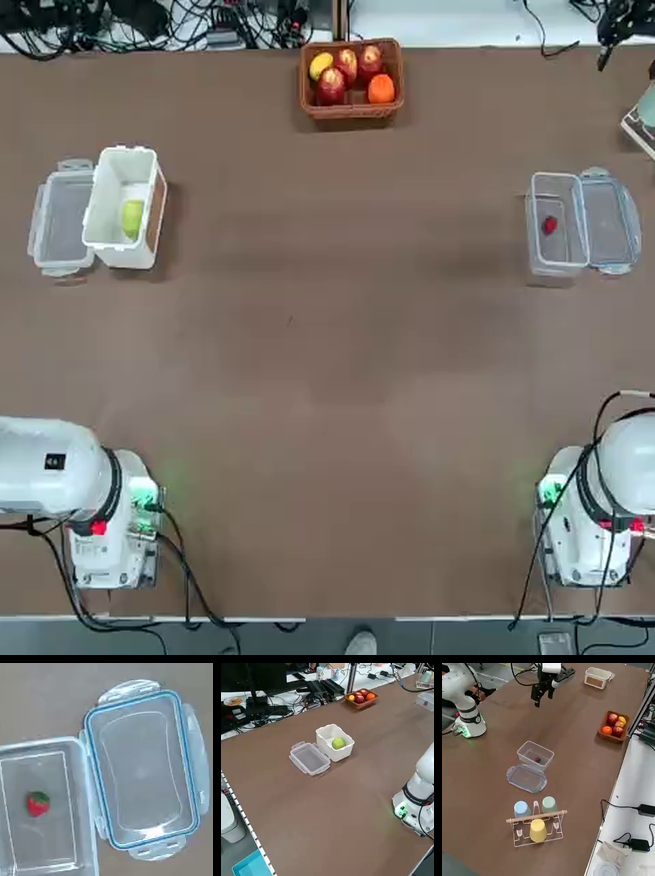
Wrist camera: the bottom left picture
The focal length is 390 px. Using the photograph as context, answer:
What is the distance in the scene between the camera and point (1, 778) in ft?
1.70

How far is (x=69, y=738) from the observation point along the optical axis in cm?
46.9

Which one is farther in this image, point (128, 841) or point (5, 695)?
point (128, 841)

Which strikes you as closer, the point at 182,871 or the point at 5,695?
the point at 5,695

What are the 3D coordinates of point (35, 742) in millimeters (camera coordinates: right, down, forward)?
(-88, -34, 476)

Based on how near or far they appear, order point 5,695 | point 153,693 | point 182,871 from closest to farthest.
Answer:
point 5,695
point 153,693
point 182,871

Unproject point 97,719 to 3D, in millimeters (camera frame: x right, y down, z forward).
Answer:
(-15, -67, 537)

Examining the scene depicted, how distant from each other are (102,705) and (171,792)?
156mm

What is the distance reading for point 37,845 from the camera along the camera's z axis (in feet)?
1.76

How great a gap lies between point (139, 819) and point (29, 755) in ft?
0.59

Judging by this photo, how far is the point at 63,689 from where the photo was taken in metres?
0.53

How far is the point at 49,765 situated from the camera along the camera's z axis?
1.738 ft

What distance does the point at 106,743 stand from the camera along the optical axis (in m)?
0.54

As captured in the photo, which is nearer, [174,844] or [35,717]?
[35,717]

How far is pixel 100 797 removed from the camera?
541 millimetres

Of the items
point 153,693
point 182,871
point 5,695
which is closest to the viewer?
point 5,695

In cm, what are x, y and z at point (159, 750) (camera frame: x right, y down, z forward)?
(6.9, -2.5, 55.9)

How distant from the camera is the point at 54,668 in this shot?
0.52 meters

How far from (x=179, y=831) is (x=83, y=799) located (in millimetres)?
141

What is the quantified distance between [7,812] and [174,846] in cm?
24.1

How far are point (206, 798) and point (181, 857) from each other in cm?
9.1

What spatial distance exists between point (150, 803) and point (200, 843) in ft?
0.31

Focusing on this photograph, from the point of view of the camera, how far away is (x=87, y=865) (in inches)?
21.40
